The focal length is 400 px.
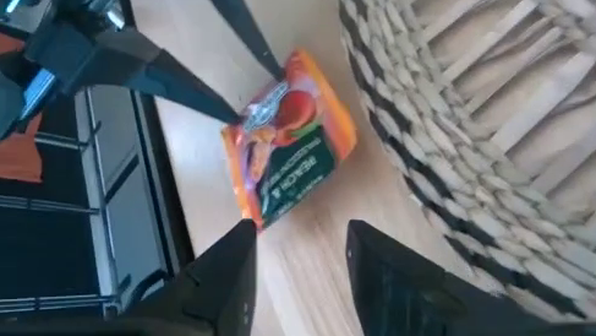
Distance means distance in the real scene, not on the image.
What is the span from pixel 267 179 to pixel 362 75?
2.22 inches

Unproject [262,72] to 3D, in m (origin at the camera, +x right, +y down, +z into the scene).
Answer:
(-0.019, -0.049, 0.204)

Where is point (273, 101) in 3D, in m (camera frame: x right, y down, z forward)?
(-0.011, -0.030, 0.181)

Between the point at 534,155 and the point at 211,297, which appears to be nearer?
the point at 211,297

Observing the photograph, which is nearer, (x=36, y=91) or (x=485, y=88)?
(x=485, y=88)

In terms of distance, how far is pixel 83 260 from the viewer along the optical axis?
1701 millimetres

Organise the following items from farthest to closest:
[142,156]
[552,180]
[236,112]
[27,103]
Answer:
[142,156] → [236,112] → [27,103] → [552,180]

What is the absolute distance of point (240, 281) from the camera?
0.069 meters

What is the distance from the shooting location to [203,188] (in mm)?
220

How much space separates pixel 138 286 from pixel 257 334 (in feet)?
0.322

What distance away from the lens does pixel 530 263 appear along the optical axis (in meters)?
0.107

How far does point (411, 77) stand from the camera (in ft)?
0.468

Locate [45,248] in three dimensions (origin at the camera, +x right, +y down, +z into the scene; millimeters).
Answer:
(-1091, 347, 1631)

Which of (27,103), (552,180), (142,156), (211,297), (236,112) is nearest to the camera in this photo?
(211,297)

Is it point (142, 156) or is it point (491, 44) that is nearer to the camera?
point (491, 44)

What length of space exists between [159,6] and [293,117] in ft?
0.635

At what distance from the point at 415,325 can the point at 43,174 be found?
7.003 feet

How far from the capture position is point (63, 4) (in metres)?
0.148

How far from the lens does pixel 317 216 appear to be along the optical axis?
163 millimetres

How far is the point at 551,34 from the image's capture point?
117 mm

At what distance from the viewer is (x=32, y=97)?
15.4cm

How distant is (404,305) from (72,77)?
14.9 centimetres

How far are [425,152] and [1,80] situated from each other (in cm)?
16.3
